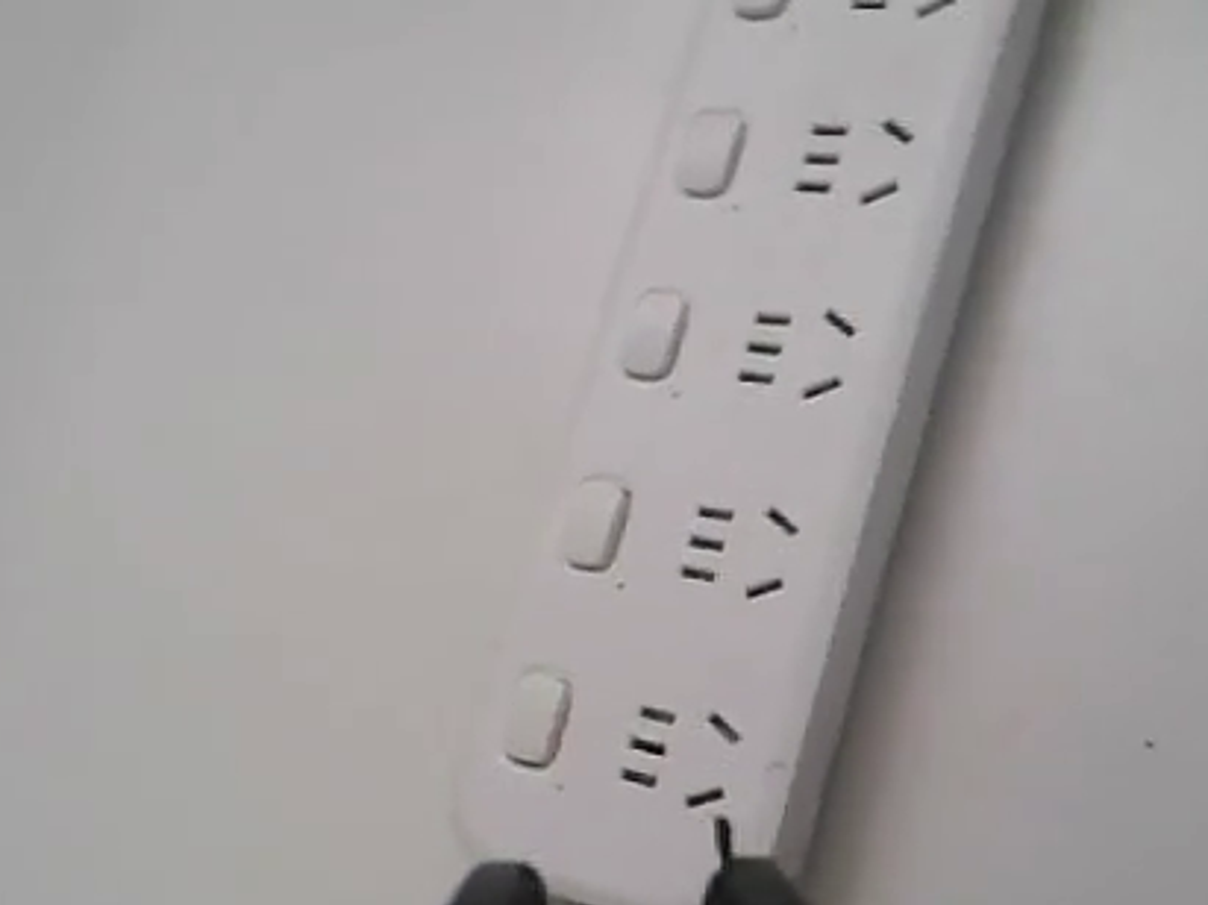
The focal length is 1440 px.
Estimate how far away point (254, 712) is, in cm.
35.9
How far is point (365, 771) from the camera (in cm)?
34.1
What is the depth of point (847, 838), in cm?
29.0
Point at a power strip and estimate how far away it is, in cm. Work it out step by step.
Pixel: (674, 689)
Opposite edges: (585, 386), (906, 482)
Apparent size = sqrt((906 - 585)**2 + (482 - 386)**2) = 335 px
True size ~ 6.9 cm
Distance = focal length * true size / apparent size = 1440 * 6.9 / 335 = 29.7 cm
